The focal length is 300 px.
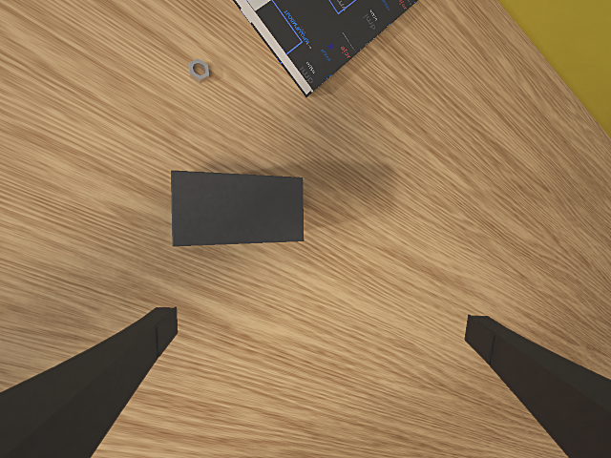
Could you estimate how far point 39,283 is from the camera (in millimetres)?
230

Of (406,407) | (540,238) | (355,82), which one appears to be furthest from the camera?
(540,238)

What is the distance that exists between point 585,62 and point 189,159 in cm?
104.7

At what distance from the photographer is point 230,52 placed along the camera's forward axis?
288 millimetres

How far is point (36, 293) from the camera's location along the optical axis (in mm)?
229

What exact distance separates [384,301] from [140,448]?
0.280 m

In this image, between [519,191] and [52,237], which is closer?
[52,237]

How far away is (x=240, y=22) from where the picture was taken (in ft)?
0.957

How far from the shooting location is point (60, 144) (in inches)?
9.24

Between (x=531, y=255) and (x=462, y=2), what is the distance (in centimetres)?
39.3

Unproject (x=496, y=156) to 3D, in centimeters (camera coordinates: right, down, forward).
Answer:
(28.7, -10.9, 44.9)

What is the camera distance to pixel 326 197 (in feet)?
1.086

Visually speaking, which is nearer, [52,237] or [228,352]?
[52,237]

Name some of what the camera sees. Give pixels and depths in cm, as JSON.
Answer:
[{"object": "nut", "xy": [199, 65], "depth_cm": 27.2}, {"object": "box", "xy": [235, 208], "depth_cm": 21.0}]

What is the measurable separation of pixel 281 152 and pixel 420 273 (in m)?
0.235

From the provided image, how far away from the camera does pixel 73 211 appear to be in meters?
0.238

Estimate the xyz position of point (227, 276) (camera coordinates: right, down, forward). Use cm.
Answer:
(-7.5, 4.5, 28.8)

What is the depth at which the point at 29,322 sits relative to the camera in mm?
227
